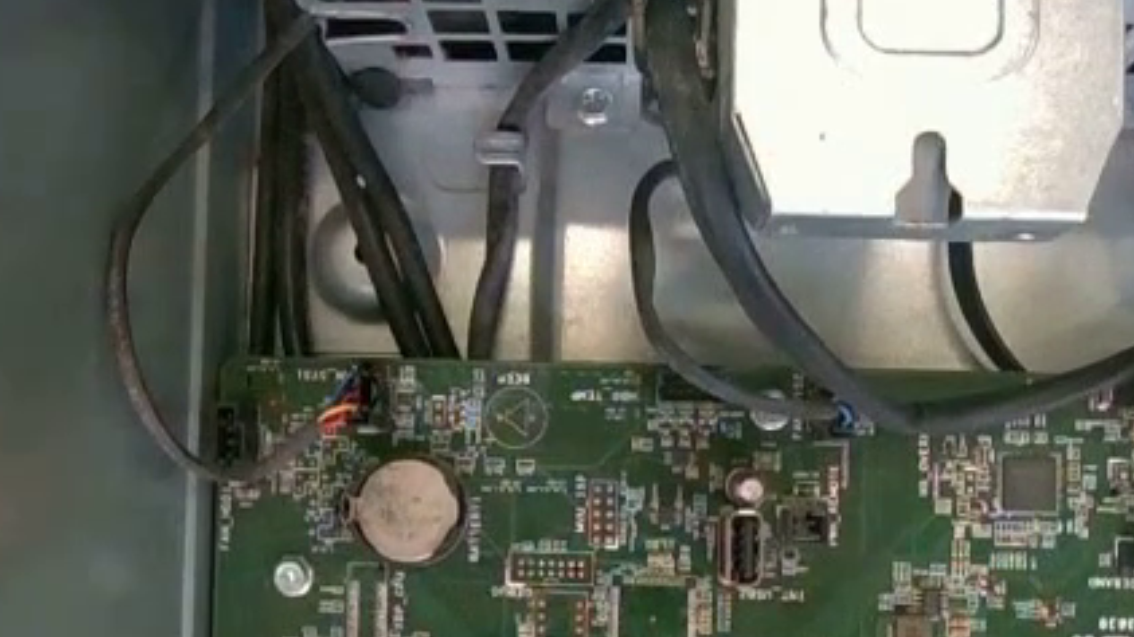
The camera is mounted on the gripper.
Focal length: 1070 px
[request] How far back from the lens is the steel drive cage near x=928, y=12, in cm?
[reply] 13.1 cm
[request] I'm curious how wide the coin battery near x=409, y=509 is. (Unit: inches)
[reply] 0.8 in
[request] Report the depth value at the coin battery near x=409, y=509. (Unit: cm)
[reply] 20.7 cm
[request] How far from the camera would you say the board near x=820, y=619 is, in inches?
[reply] 8.3 in
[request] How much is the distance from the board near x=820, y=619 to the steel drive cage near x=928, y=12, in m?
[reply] 0.118 m
